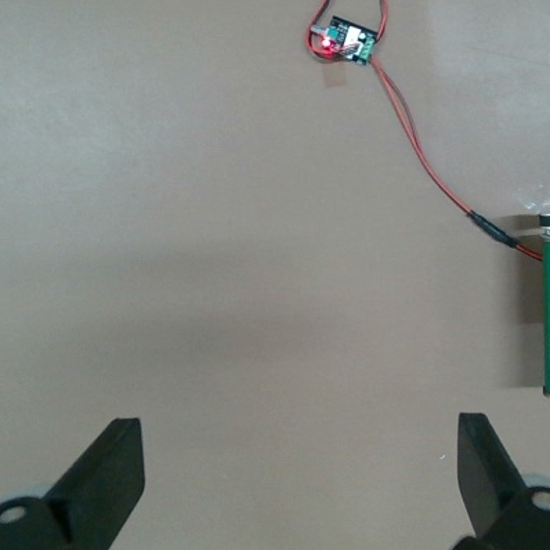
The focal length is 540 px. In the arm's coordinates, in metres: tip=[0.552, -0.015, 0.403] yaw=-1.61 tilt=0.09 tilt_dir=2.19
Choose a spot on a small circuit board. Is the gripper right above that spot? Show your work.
Small circuit board: pixel (347, 40)
Where the gripper would land: (355, 228)
Error right in the picture ≈ -0.004 m
Error up in the picture ≈ 0.191 m
Picture right, in the arm's axes = (cos(yaw), sin(yaw)) = (cos(-1.61), sin(-1.61)) = (-0.039, -0.999)
Picture up, in the arm's axes = (-sin(yaw), cos(yaw)) = (0.999, -0.039)
Move = error right × picture right + error up × picture up = -0.004 × (-0.039, -0.999) + 0.191 × (0.999, -0.039) = (0.191, -0.003) m
Goal = tip + move = (0.552, -0.015) + (0.191, -0.003) = (0.743, -0.018) m
Length of the move = √(0.191² + (-0.003)²) = 0.191 m
Lined up (within 0.02 m)? 0.191 ≥ 0.02, so no
